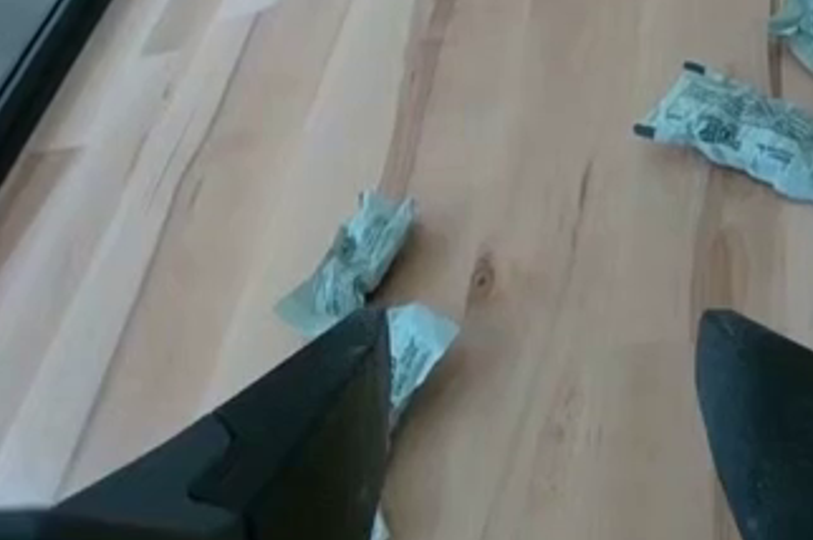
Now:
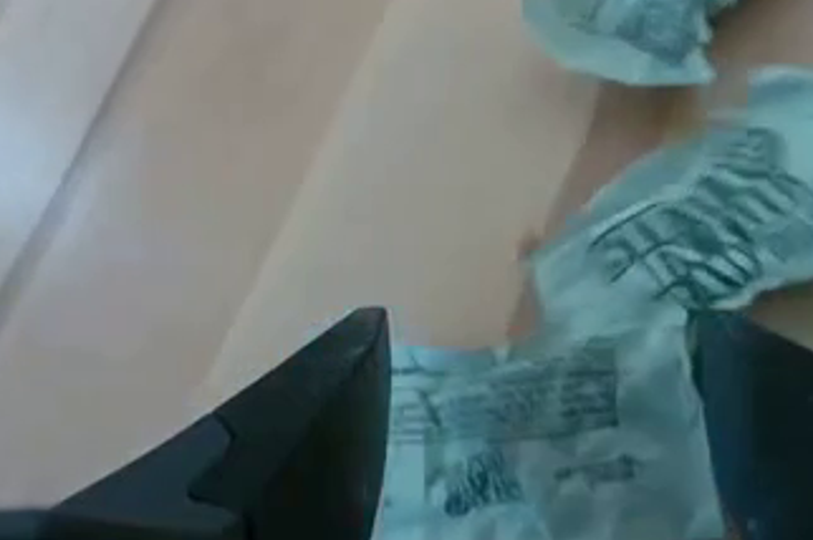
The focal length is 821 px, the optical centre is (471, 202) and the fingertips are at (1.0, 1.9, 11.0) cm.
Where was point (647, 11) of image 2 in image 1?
[336, 297]
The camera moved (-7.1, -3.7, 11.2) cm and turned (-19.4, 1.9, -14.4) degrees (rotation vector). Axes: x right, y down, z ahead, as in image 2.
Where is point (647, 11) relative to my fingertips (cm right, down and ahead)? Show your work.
Same point in image 1: (336, 297)
Lens distortion: small
Without the rotation = (336, 297) rotated by (19.4, -1.9, 14.4) degrees = (320, -24)
Disparity in x = 320 - 647 = -327 px
Pixels from centre = 320 - 471 = -151 px
Depth = (focal length · move right - pixels from centre · move ahead) / disparity = (821 · (-7.1) - (-151) · 11.2) / (-327) = (-5829.1 - (-1691.2)) / (-327) = -4137.9 / (-327) = 12.7 cm
Right of the camera = (x - centre x) · depth / focal length = (647 - 471) · 12.7 / 821 = 2.7 cm
Down from the camera = (y - centre y) · depth / focal length = (11 - 202) · 12.7 / 821 = -3.0 cm
Offset = (right, down, depth) - fingertips = (2.7, -3.0, 12.7) - (1.0, 1.9, 11.0) = (1.7, -4.9, 1.7) cm
Would closing now pinch that exact spot? no
